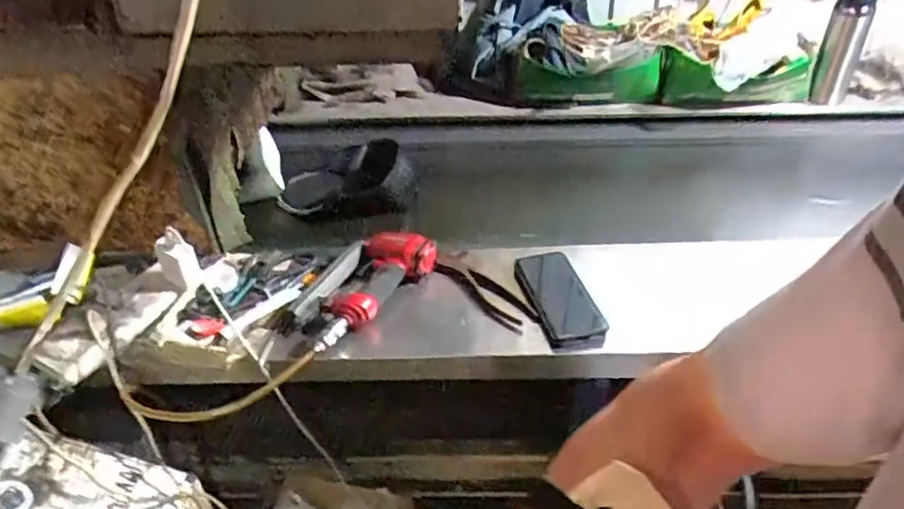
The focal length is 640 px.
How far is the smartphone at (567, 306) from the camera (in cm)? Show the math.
Edge pixels: (537, 254), (586, 348)
Physical size across the view: about 15.1 cm
Size in pixels = sqrt((586 - 537)^2 + (348 - 254)^2) = 106 px
Depth = focal length * physical size / size in pixels = 640 * 15.1 / 106 = 91.2 cm
